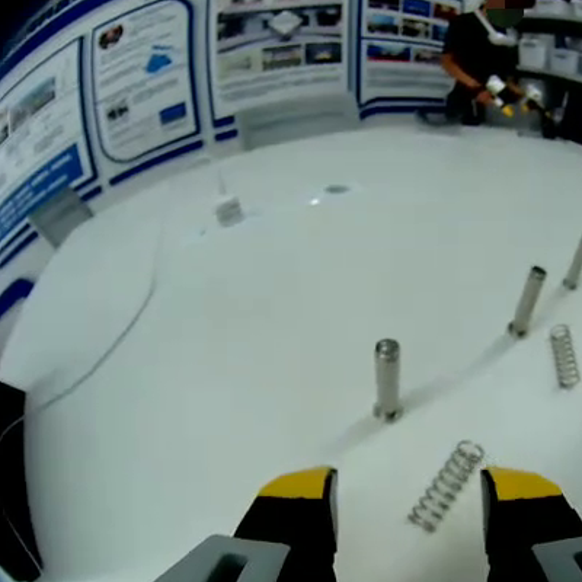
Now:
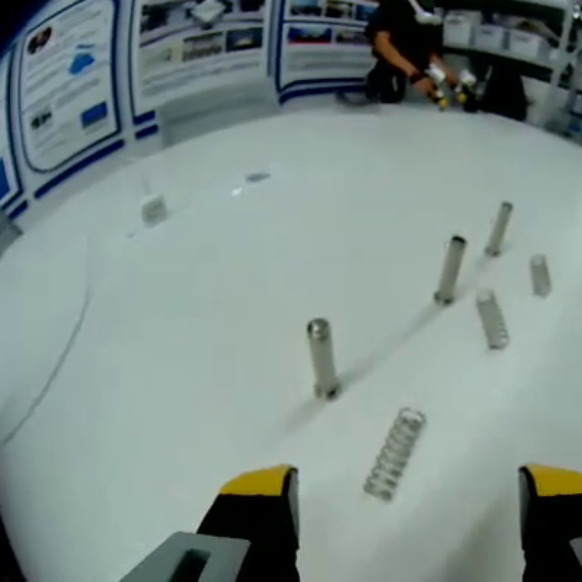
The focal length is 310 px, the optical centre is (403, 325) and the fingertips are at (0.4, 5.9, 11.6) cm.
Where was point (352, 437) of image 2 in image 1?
[406, 463]
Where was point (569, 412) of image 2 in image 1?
out of view
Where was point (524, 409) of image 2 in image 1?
out of view
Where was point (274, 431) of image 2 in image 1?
[327, 447]
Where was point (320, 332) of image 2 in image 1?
[389, 353]
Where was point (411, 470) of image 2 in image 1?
[459, 504]
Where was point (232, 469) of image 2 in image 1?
[274, 472]
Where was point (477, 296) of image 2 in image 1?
[552, 330]
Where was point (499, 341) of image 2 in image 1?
[569, 379]
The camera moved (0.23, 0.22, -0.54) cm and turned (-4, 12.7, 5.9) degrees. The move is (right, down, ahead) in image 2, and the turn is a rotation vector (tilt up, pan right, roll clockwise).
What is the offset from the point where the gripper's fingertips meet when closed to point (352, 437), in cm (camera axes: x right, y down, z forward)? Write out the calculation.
Match in image 1: (406, 463)
Lens distortion: small
With the camera's turn undone = (406, 463) rotated by (4, -12.7, -5.9) degrees = (350, 442)
Disparity in y = 442 - 437 = 5 px, too small to triangulate
Estimated depth ≈ 16.6 cm
Right of the camera ≈ -2.9 cm
Down from the camera ≈ 6.3 cm
Offset = (right, down, depth) - fingertips = (-2.9, 6.3, 16.6) - (0.4, 5.9, 11.6) = (-3.3, 0.4, 5.0) cm
Between the fingers? no
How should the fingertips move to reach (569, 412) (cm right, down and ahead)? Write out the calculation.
Match in image 1: out of view, so can't triangulate
Estimated depth ≈ 19.1 cm
Right of the camera ≈ 11.7 cm
Down from the camera ≈ 6.2 cm
Offset = (right, down, depth) - fingertips = (11.7, 6.2, 19.1) - (0.4, 5.9, 11.6) = (11.3, 0.3, 7.5) cm
Between the fingers? no
